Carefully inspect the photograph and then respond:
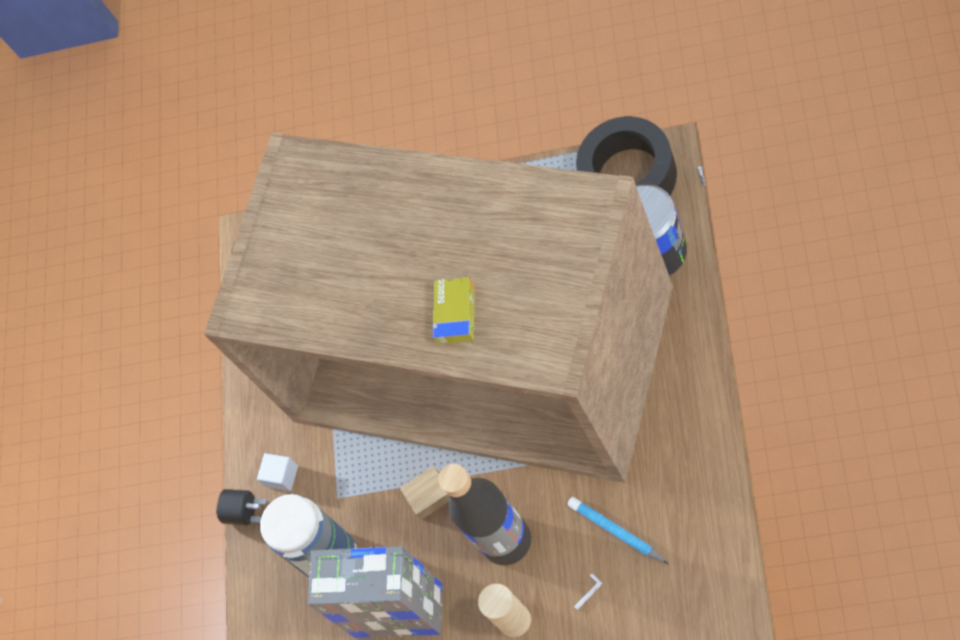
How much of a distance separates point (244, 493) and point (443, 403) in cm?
25.7

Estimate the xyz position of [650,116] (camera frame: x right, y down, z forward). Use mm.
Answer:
(299, -356, 3009)

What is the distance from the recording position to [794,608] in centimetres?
261.3

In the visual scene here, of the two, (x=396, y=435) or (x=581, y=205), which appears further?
(x=396, y=435)

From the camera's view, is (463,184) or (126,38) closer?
(463,184)

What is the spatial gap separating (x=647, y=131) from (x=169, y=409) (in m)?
1.278

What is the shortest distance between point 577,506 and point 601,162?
43.6 cm

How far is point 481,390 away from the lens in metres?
2.015

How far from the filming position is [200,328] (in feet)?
10.070

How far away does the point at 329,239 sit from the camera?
1835 millimetres

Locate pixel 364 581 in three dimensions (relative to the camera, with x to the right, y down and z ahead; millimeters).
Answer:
(-121, 274, 1803)

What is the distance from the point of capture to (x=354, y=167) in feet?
6.110

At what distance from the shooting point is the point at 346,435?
6.733 feet

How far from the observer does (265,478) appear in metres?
2.021

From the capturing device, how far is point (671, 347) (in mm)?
1992

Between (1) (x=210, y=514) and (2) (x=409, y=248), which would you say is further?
(1) (x=210, y=514)

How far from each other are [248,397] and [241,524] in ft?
0.550
